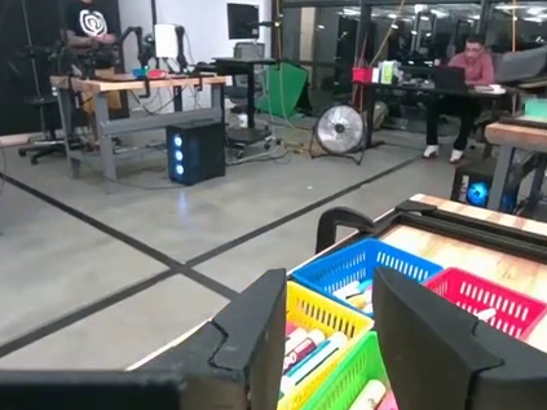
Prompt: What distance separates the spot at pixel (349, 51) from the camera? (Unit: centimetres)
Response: The spot at pixel (349, 51) sits about 509.7 centimetres away.

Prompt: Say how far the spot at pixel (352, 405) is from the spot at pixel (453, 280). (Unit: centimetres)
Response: It's about 21.4 centimetres.

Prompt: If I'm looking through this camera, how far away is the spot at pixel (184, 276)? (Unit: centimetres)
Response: It's about 228.4 centimetres away.

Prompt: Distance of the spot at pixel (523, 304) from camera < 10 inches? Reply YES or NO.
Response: NO

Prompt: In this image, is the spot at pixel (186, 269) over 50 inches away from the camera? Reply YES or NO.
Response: YES

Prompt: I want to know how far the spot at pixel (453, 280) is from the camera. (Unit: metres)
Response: The camera is 0.480 metres from the spot at pixel (453, 280).

